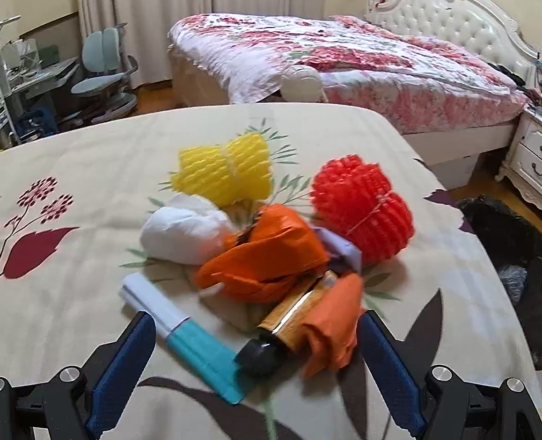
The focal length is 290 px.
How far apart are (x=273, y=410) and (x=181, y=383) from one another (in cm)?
4.8

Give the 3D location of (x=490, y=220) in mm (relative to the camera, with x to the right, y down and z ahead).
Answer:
(353, -7, 365)

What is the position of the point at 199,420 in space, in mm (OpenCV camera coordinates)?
(-33, 96, 111)

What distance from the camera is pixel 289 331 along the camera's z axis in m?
0.127

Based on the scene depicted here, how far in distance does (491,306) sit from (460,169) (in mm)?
1414

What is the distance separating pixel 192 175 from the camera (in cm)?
19.3

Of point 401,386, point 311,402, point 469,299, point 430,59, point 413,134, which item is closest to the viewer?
point 401,386

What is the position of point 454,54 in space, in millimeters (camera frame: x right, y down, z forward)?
(1172, -1073, 1340)

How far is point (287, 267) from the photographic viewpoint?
0.463 ft

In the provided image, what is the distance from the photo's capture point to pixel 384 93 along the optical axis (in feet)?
2.321

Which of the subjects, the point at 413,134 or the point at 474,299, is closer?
the point at 474,299

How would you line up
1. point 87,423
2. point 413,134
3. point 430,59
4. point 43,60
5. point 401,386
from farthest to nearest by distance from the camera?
point 43,60 > point 430,59 > point 413,134 > point 401,386 > point 87,423

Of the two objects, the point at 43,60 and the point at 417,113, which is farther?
the point at 43,60

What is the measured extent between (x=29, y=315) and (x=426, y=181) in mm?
372

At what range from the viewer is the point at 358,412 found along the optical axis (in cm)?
11.6

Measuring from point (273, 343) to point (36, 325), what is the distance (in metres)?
0.159

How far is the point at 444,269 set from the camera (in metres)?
0.186

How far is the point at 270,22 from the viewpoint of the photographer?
5.817ft

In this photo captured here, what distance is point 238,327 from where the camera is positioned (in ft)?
0.495

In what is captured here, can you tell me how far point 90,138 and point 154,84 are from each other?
2.657 meters

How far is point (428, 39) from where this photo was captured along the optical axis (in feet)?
4.932

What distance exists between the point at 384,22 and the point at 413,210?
292.8 centimetres

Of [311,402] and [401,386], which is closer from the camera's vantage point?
[401,386]
